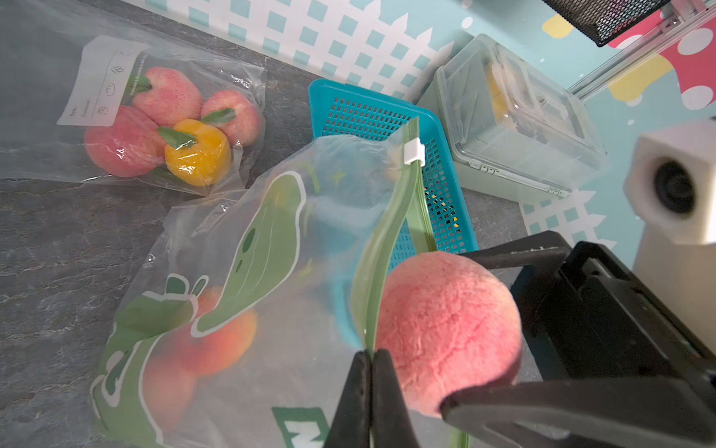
Say whether the spot at pixel (601,73) is located less than 10 inches from the camera that shot this.
no

Give the depth of the spot at pixel (232,141) relative to the camera. Round it. Write numbers in words.
fourteen inches

Find the distance between the spot at pixel (371,389) and the spot at pixel (62,82). Round it. Write numbers in words.
twenty inches

How far does the camera sit from the spot at pixel (371,389)? Round it. Write numbers in words.
three inches

Could you estimate how much farther the spot at pixel (62,82) is from the camera than the spot at pixel (378,408)? Round it. Write numbers in words.
eleven inches

Can you tell me which is farther away, the spot at pixel (585,52) or the spot at pixel (611,261)?
the spot at pixel (585,52)

